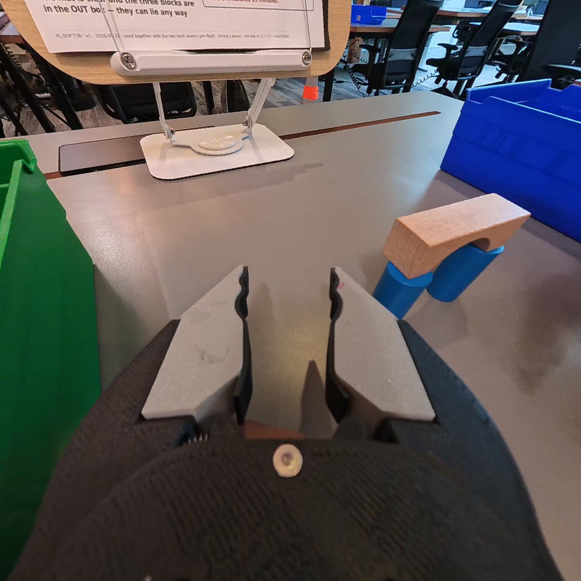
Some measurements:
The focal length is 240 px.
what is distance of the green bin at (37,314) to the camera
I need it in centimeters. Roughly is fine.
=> 11 centimeters
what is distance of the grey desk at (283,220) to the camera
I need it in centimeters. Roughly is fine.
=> 29 centimeters
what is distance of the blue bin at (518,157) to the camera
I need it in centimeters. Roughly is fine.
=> 31 centimeters
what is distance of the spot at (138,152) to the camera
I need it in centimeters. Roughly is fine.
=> 39 centimeters
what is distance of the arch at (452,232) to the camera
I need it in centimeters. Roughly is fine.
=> 14 centimeters
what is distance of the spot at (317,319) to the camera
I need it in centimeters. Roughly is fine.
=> 21 centimeters
